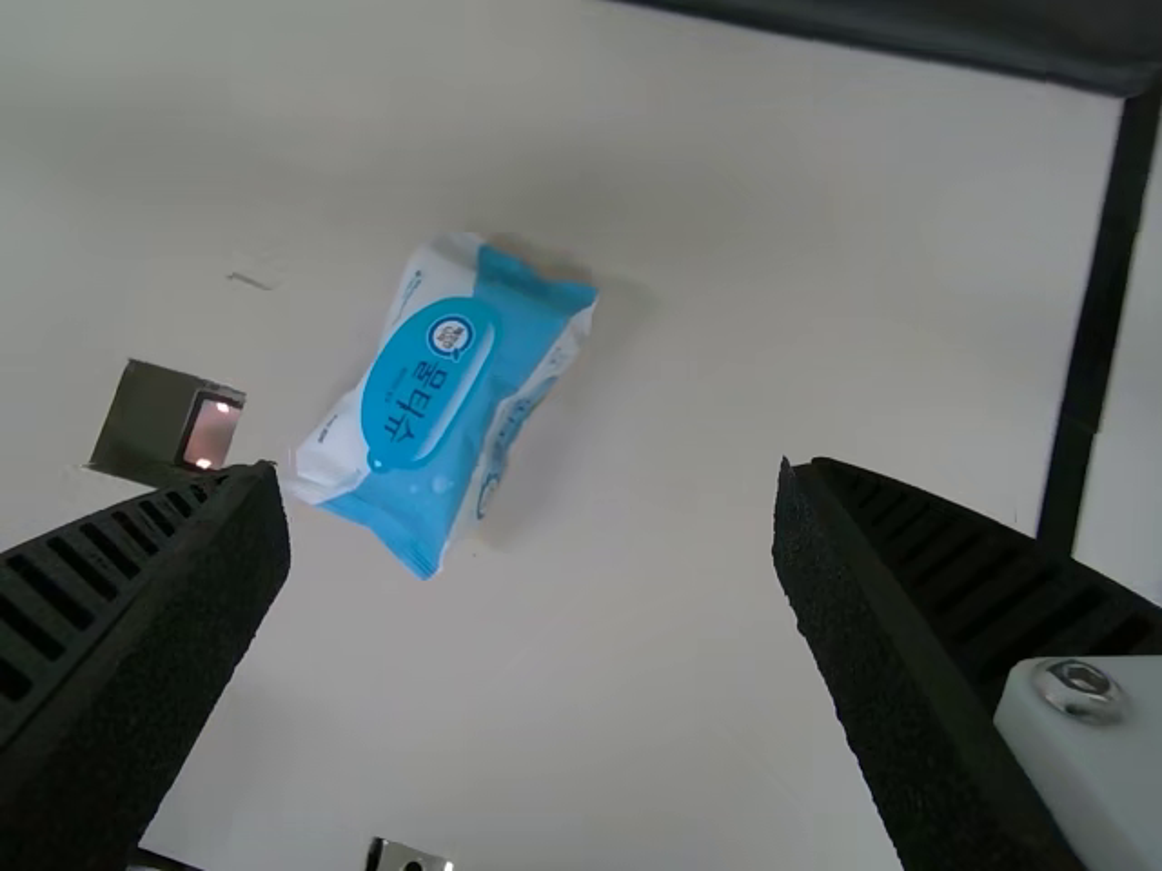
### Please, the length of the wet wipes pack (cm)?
approximately 14.5 centimeters

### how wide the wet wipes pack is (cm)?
approximately 7.0 centimeters

